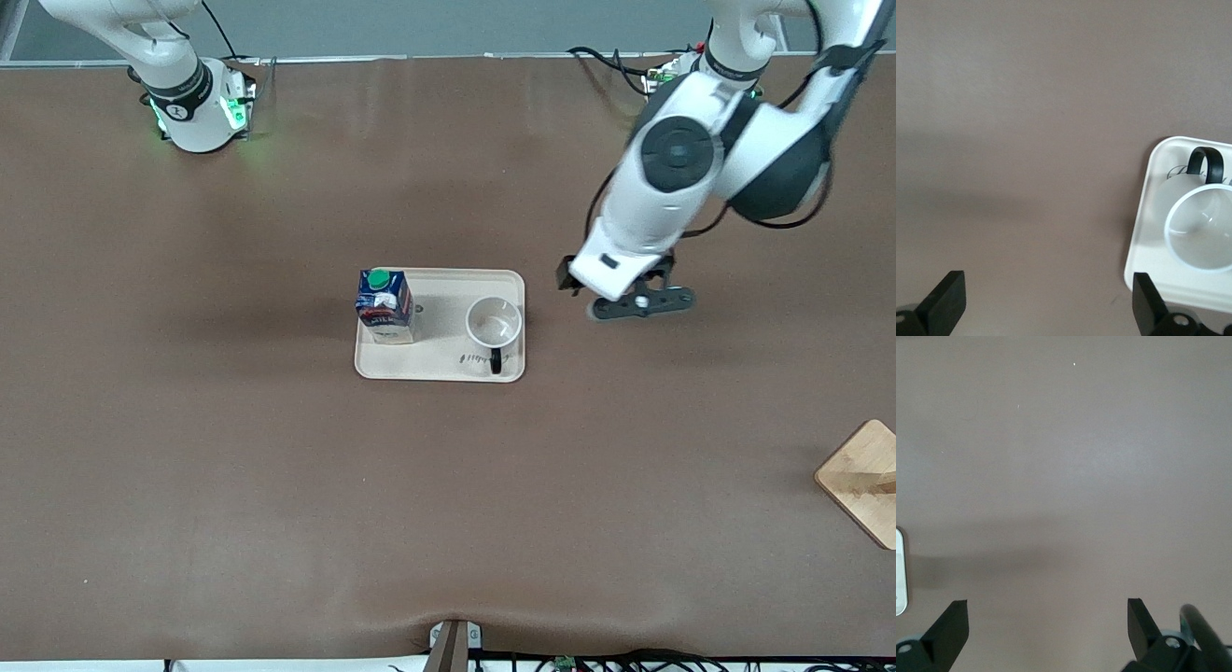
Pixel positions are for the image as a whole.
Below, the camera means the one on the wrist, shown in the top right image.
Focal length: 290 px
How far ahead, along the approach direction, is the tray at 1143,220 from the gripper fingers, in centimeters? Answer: 20.5 cm.
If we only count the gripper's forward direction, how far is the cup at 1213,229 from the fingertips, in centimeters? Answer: 19.3 cm.
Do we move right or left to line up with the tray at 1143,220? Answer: Right.
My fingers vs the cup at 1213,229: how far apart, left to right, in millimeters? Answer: 195 mm to the right.
